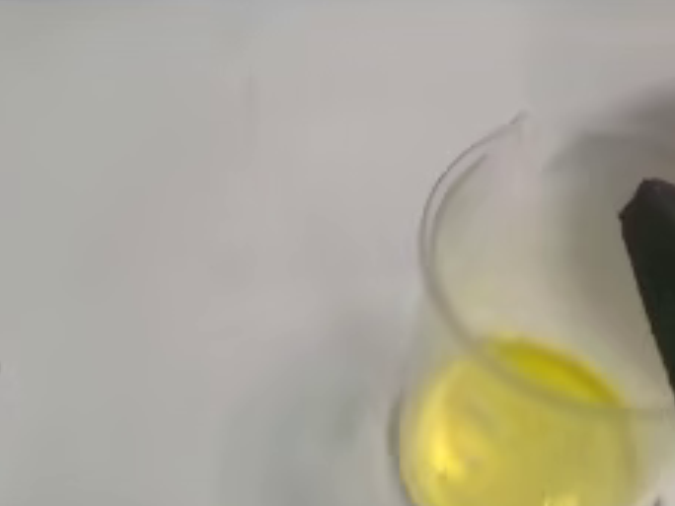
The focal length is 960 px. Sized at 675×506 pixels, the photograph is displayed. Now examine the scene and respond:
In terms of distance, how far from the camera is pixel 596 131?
0.382 meters

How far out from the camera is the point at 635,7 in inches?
16.70

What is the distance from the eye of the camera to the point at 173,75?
39.8 cm

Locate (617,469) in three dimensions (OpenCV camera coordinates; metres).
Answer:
(0.082, 0.065, 0.302)

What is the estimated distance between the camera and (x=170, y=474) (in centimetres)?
29.7

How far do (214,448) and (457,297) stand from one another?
3.86 inches

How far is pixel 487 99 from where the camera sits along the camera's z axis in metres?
0.392

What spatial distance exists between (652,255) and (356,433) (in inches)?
7.74

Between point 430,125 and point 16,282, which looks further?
point 430,125

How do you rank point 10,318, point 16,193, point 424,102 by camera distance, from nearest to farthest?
point 10,318, point 16,193, point 424,102

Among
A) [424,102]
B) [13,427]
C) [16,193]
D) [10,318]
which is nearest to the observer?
[13,427]

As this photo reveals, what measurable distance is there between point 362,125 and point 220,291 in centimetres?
9.3

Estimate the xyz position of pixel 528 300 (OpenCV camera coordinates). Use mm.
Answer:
(63, 16, 337)

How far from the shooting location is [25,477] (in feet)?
0.964

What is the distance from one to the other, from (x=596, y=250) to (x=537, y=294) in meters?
0.030

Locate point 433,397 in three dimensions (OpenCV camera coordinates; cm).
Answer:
(2.9, 4.6, 31.2)

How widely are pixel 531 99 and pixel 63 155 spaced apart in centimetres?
18.6

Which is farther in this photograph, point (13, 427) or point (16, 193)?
point (16, 193)

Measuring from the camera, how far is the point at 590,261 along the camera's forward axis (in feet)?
1.143

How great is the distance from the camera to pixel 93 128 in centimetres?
37.9

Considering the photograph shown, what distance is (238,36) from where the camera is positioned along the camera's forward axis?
0.411 meters

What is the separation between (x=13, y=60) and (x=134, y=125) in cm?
7.0
